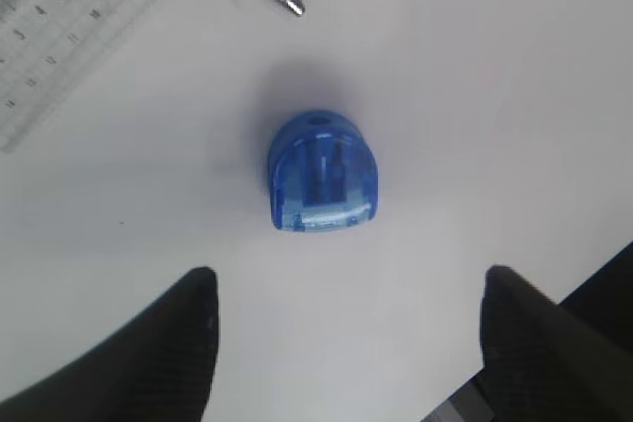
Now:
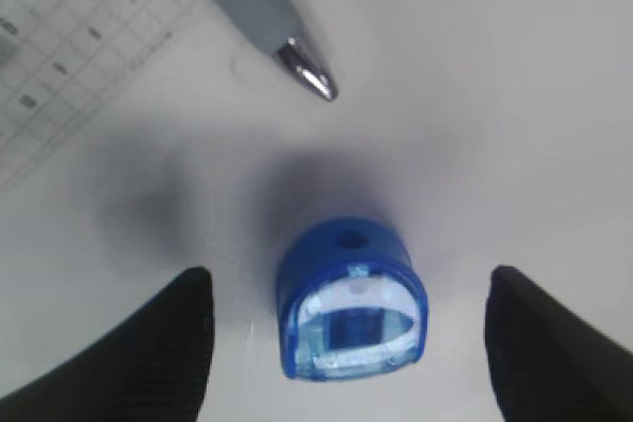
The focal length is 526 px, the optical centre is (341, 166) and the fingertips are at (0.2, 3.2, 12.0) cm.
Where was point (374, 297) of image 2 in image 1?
[337, 162]
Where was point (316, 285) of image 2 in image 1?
[292, 149]
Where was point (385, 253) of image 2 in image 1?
[343, 128]
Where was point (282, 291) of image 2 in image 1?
[270, 165]
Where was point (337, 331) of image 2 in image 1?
[312, 191]
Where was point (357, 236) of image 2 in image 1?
[323, 119]
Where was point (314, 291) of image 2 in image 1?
[291, 155]
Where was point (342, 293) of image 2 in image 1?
[313, 158]
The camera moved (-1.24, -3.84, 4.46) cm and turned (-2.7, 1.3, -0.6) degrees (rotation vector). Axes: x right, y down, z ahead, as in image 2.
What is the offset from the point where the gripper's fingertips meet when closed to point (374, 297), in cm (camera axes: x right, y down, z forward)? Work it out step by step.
In image 1: (337, 162)
Lens distortion: small
With the camera's turn undone = (337, 162) rotated by (2.7, -1.3, 0.6) degrees = (325, 137)
Shift in y = 137 - 297 = -160 px
Pixels from centre = 137 - 166 = -29 px
Depth = (focal length × move down - pixels from centre × move ahead) / shift = (526 × (-3.84) - (-29) × 4.46) / (-160) = (-2019.84 - (-129.34)) / (-160) = -1890.5 / (-160) = 11.8 cm
Right of the camera = (x - centre x) × depth / focal length = (374 - 341) × 11.8 / 526 = 0.7 cm
Down from the camera = (y - centre y) × depth / focal length = (297 - 166) × 11.8 / 526 = 2.9 cm
Offset = (right, down, depth) - fingertips = (0.7, 2.9, 11.8) - (0.2, 3.2, 12.0) = (0.5, -0.3, -0.2) cm
Would the fingertips close on that exact spot? yes
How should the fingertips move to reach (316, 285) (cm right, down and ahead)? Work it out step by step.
In image 1: (292, 149)
Lens distortion: small
With the camera's turn undone = (292, 149) rotated by (2.7, -1.3, 0.6) degrees = (280, 123)
Shift in y = 123 - 285 = -162 px
Pixels from centre = 123 - 166 = -43 px
Depth = (focal length × move down - pixels from centre × move ahead) / shift = (526 × (-3.84) - (-43) × 4.46) / (-162) = (-2019.84 - (-191.78)) / (-162) = -1828.06 / (-162) = 11.3 cm
Right of the camera = (x - centre x) × depth / focal length = (316 - 341) × 11.3 / 526 = -0.5 cm
Down from the camera = (y - centre y) × depth / focal length = (285 - 166) × 11.3 / 526 = 2.6 cm
Offset = (right, down, depth) - fingertips = (-0.5, 2.6, 11.3) - (0.2, 3.2, 12.0) = (-0.7, -0.6, -0.7) cm
Would the fingertips close on that exact spot? yes
